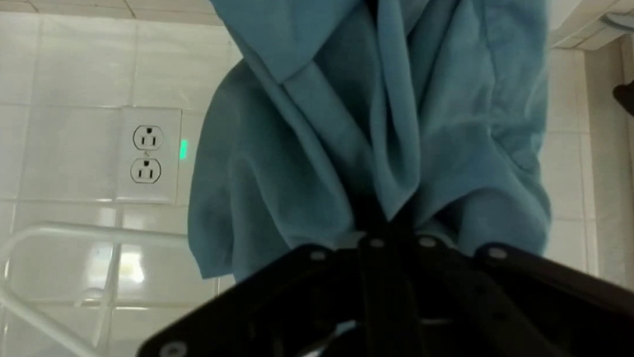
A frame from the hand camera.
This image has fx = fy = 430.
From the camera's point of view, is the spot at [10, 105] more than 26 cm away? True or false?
true
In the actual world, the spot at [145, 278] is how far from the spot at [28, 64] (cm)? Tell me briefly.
28.6 cm
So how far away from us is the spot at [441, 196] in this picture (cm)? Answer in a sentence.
Its depth is about 15.9 cm.
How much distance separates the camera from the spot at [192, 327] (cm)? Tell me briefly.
Maybe 9.2 cm.
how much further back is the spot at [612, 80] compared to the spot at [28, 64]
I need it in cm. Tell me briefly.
About 8.2 cm.
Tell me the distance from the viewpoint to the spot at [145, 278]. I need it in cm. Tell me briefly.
Estimated at 47.5 cm.
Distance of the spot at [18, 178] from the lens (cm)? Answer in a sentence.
It's roughly 47.1 cm from the lens.
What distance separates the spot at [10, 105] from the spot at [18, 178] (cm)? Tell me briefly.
About 8.6 cm apart.
